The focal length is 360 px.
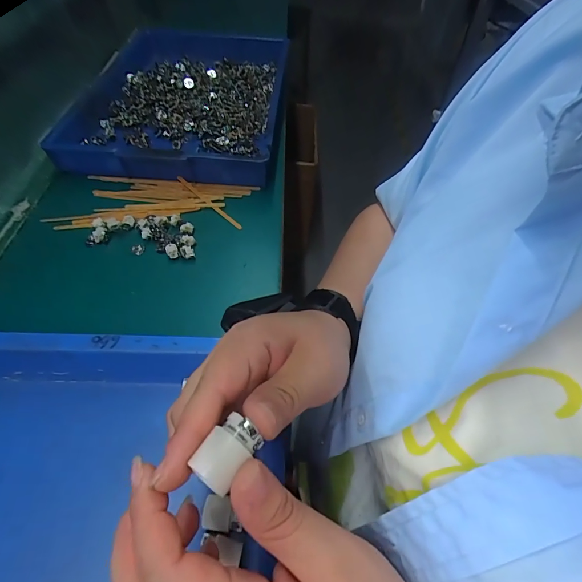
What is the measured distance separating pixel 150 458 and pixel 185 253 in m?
0.20

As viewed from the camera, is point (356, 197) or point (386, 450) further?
point (356, 197)

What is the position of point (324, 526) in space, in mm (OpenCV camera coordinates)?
(14, 95, 144)

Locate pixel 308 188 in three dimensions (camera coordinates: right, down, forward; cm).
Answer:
(6.7, -38.4, 132.9)

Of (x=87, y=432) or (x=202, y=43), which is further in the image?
(x=202, y=43)

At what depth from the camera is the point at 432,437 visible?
0.17 m

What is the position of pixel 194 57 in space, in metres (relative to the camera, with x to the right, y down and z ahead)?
(-0.194, -0.473, 0.720)

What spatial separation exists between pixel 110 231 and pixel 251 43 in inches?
20.66

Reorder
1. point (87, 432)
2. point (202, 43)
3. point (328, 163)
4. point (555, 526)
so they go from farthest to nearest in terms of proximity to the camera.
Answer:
point (328, 163) → point (202, 43) → point (87, 432) → point (555, 526)

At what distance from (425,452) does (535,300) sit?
0.08 metres

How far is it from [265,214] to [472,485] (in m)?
0.36

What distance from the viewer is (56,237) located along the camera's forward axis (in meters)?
0.41

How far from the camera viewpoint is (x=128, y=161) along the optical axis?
0.45 meters

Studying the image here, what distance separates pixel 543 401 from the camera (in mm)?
151

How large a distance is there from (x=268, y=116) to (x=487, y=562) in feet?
1.90

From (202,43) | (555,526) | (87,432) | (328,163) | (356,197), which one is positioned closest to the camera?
(555,526)

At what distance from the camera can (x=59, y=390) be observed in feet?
0.97

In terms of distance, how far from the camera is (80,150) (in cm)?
44.2

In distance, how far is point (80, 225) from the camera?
424 millimetres

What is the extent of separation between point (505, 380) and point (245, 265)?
0.29m

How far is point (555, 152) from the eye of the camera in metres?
0.13

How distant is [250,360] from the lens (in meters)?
0.17
